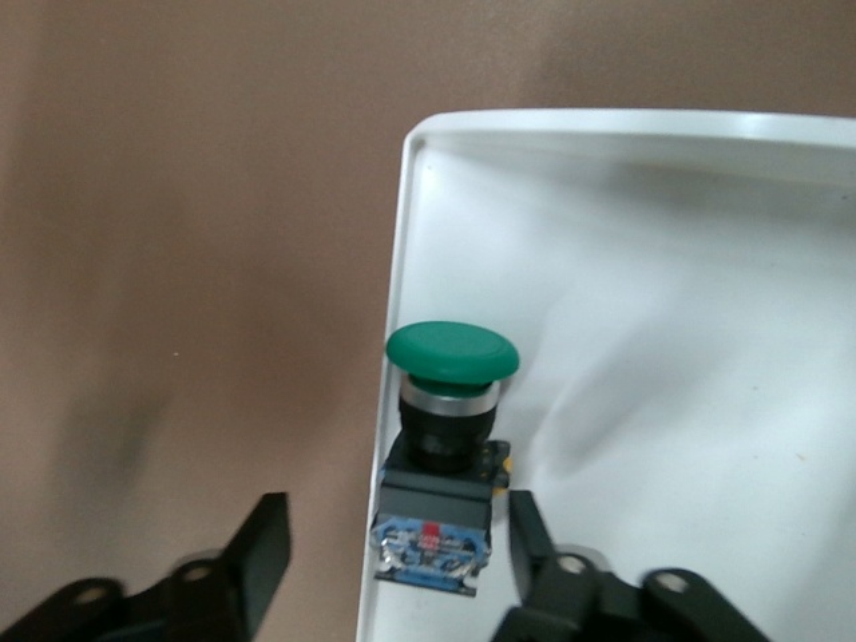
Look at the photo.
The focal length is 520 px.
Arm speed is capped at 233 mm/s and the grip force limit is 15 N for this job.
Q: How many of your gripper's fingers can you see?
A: Two.
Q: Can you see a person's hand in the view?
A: No.
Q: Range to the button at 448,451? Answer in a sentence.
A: That's 15.4 centimetres.
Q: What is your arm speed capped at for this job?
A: The arm speed is capped at 233 mm/s.
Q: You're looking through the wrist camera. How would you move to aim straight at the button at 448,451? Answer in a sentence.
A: 1.6 centimetres to the right and 2.2 centimetres up should do it.
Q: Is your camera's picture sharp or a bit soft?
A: A bit soft and blurry.
